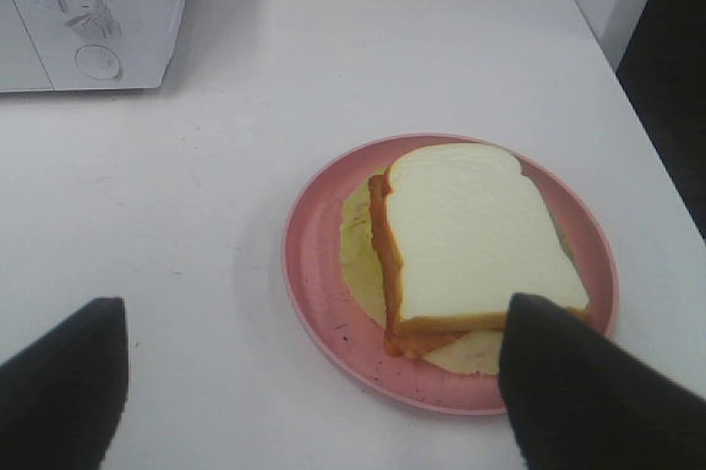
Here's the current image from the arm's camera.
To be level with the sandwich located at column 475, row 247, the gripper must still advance 223 mm.
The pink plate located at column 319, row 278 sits 405 mm from the camera.
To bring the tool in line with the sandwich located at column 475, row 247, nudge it right.
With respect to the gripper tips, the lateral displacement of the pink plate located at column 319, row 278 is 9 mm right.
